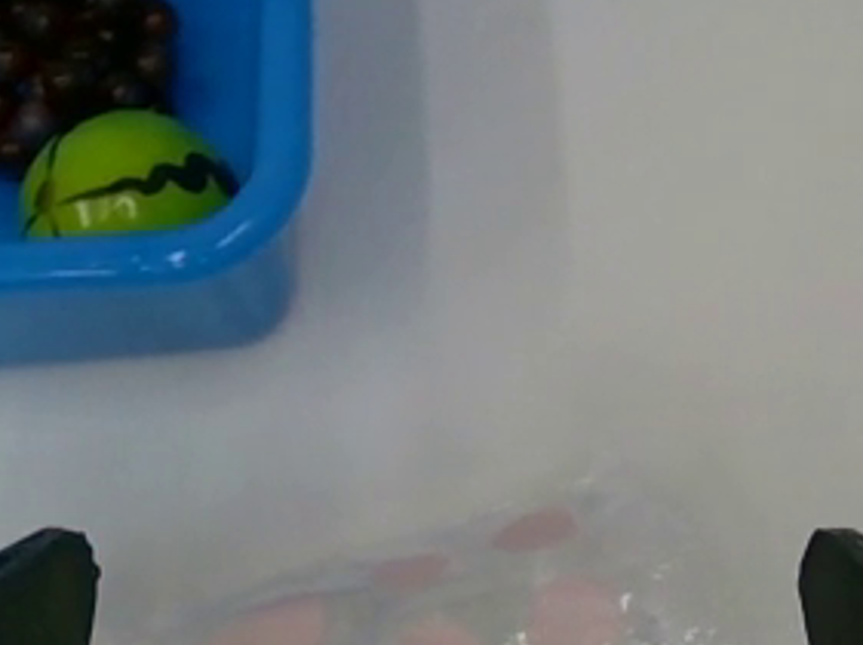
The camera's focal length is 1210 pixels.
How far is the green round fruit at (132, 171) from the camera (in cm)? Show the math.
Physical span ≈ 7.1 cm
Edge pixels: (26, 178), (225, 166)
Span in the image = sqrt((225 - 26)^2 + (178 - 166)^2) = 199 px
Depth = focal length * physical span / span in the image = 1210 * 7.1 / 199 = 43.2 cm
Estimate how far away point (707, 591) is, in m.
0.437
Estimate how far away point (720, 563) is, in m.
0.440
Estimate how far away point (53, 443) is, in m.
0.478
